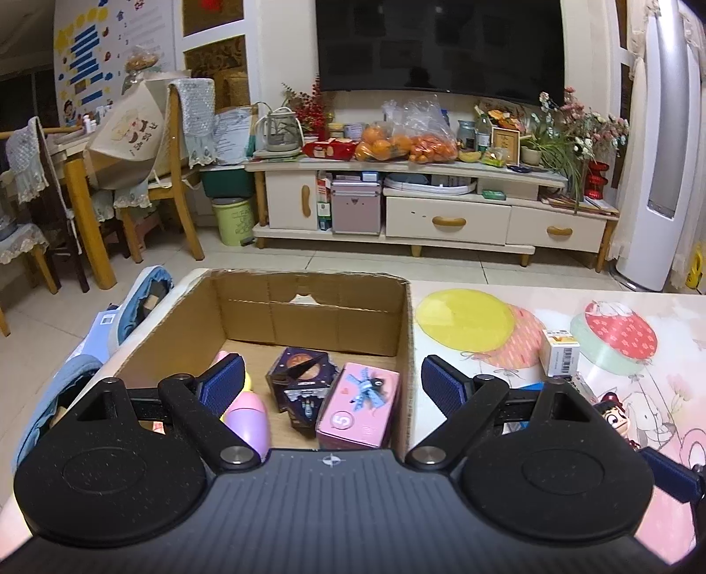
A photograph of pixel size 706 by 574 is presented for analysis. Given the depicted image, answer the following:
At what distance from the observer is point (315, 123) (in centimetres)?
138.6

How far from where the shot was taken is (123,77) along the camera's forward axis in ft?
4.437

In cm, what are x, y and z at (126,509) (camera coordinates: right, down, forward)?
(-3.8, 4.0, 4.1)

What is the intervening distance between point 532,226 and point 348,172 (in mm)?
828

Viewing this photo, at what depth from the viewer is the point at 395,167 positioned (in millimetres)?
1241

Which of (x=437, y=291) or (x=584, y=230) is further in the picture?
(x=584, y=230)

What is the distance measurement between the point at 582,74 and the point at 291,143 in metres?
1.513

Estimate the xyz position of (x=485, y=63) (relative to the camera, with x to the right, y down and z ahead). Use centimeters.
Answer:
(67.0, -100.5, 115.6)

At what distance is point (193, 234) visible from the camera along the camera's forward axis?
1.406 metres

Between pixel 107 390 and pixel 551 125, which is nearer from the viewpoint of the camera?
pixel 107 390

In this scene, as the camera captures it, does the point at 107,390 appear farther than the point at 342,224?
No

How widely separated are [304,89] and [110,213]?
106.6 centimetres

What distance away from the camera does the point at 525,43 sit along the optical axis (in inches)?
41.42

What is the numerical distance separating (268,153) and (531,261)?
1.281m

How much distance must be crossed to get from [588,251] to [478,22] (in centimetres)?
117.3

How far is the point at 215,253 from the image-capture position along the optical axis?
4.998ft

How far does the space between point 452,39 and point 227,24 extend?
3.480ft

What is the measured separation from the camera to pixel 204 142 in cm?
132.3

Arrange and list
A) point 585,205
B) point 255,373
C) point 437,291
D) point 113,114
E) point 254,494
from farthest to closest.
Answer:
point 585,205 → point 113,114 → point 437,291 → point 255,373 → point 254,494

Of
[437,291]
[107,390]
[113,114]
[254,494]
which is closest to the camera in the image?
[254,494]

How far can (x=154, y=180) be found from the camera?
1271mm

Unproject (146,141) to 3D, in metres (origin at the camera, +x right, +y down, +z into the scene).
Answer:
(-0.763, -0.584, 1.105)

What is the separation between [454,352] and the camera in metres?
0.363
